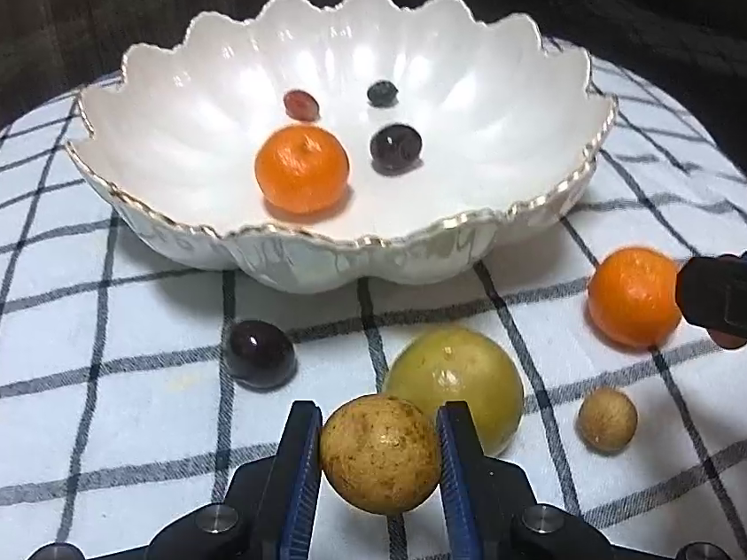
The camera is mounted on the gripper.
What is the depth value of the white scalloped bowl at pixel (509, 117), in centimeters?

32.4 cm

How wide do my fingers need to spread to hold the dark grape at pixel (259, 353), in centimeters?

2.7 cm

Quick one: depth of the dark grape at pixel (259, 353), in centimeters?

20.0 cm

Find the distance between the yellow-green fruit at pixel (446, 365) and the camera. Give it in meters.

0.165 m

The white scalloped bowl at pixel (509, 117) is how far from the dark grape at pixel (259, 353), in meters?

0.219 m

